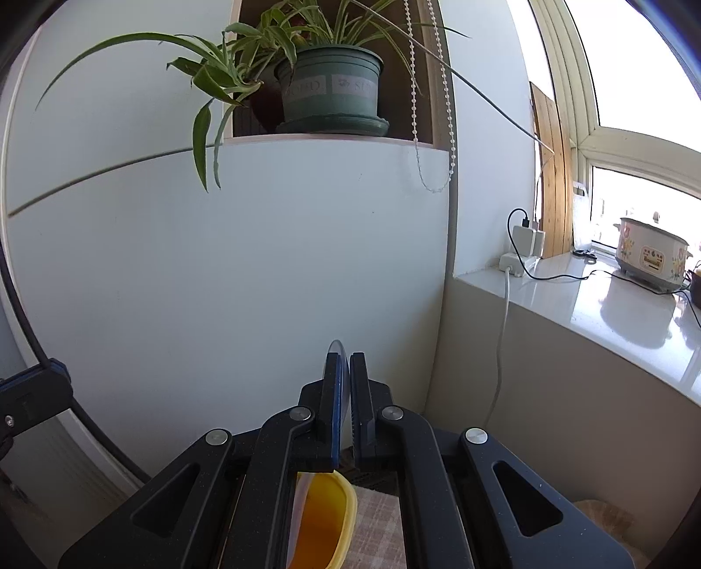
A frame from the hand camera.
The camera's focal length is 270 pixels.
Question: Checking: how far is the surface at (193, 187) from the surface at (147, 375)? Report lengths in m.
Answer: About 0.230 m, straight-line.

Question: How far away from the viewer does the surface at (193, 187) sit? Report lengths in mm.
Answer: Somewhere near 222 mm.

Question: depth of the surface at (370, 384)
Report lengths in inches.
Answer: The depth is 3.9 in.

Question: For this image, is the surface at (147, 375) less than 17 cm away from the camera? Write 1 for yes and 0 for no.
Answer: 0

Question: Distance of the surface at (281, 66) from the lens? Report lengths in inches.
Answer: That's 10.1 in.

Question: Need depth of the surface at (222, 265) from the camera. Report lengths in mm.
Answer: Roughly 264 mm.

